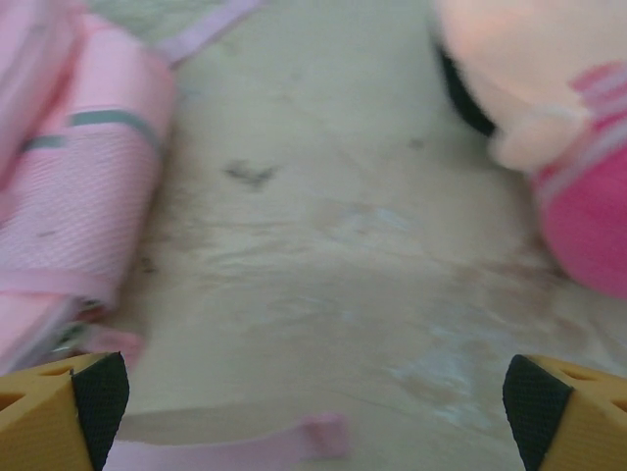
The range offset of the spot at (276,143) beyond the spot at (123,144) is 0.059 metres.
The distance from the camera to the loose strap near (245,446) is 0.149 metres.
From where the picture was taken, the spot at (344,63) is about 0.272 metres away.
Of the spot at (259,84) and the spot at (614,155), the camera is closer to the spot at (614,155).
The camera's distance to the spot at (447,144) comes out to 0.223 metres.
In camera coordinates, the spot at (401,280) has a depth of 0.181 metres.
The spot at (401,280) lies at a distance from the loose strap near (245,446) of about 0.096 metres.
